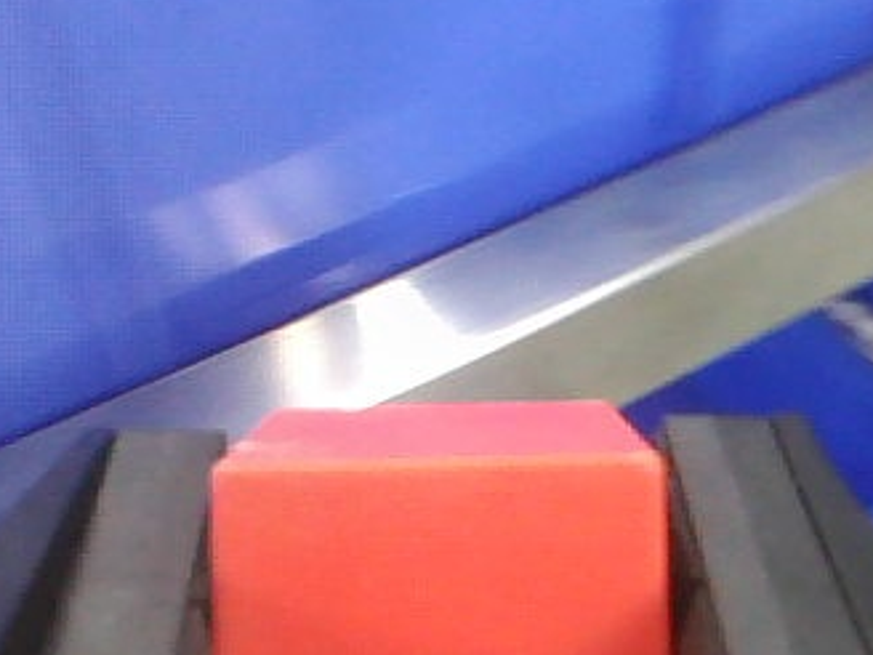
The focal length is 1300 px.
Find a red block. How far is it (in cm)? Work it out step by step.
Position in the image: (440, 576)
Edge pixels: (218, 642), (667, 638)
Apparent span = √((667 - 218)² + (642 - 638)²) = 449 px
Actual span ≈ 3.4 cm
Depth = focal length × actual span / apparent span = 1300 × 3.4 / 449 = 9.8 cm
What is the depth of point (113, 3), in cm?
27.6
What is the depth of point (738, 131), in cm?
41.2
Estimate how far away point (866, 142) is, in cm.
41.0
